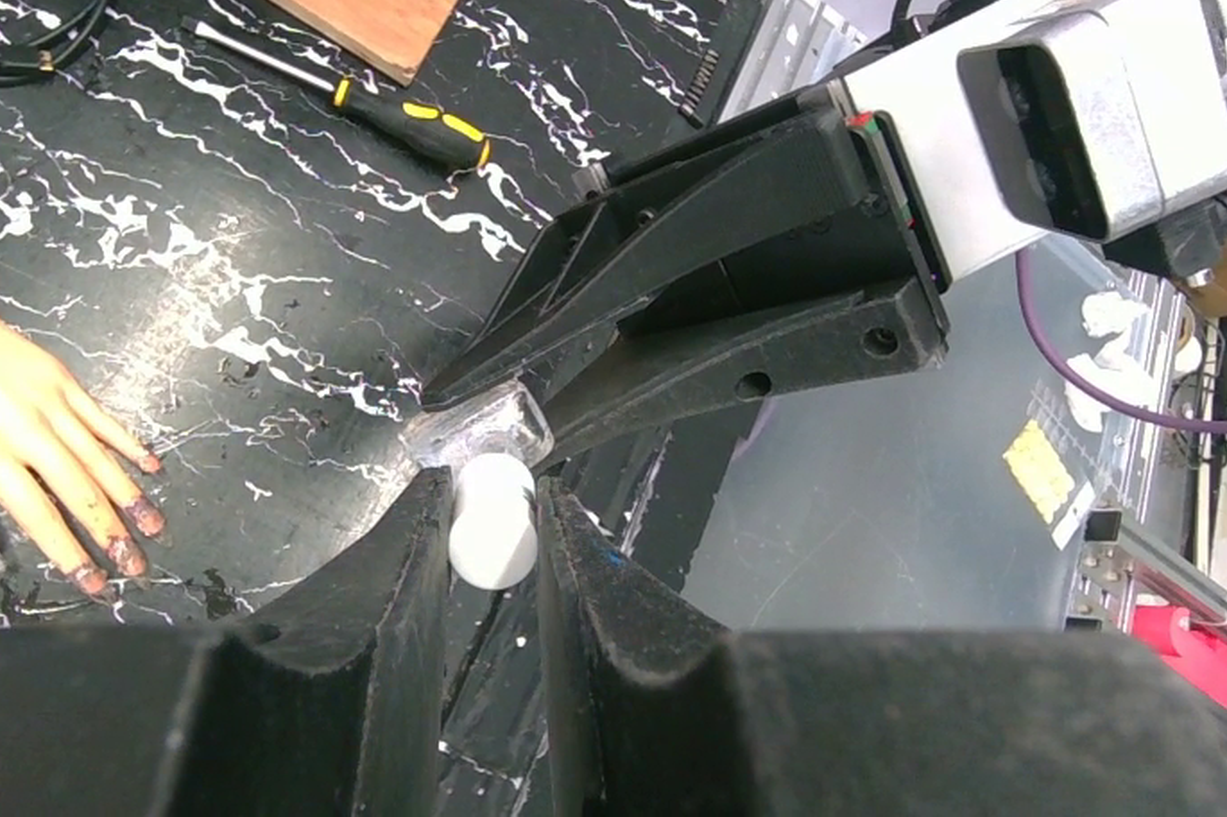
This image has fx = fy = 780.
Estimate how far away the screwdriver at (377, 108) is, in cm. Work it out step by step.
True size ≈ 20.3 cm
Edges: (183, 22), (488, 157)
Size in pixels = √((488 − 183)² + (157 − 22)²) = 334 px
Depth = focal length × true size / size in pixels = 780 × 20.3 / 334 = 47.4 cm
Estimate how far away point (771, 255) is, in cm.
21.0
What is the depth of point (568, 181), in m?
0.563
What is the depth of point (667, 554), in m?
0.541
